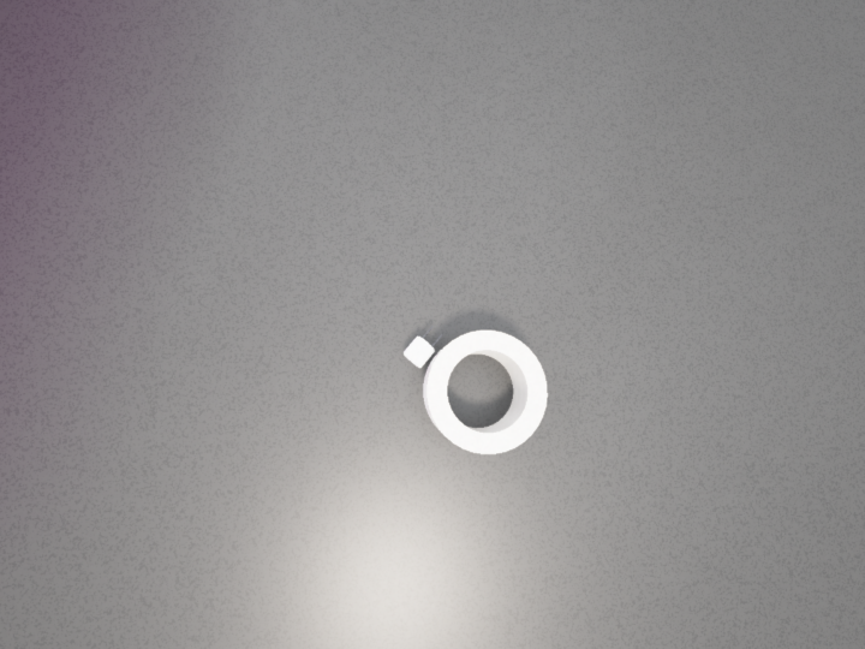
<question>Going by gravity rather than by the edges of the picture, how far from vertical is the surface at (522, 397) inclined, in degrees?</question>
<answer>1°</answer>
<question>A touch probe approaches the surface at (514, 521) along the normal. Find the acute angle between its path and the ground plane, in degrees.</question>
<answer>90°</answer>
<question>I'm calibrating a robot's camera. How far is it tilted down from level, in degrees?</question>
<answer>80°</answer>
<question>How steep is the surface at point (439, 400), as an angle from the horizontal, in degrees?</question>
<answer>0°</answer>
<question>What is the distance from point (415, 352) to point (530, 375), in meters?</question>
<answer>0.11 m</answer>
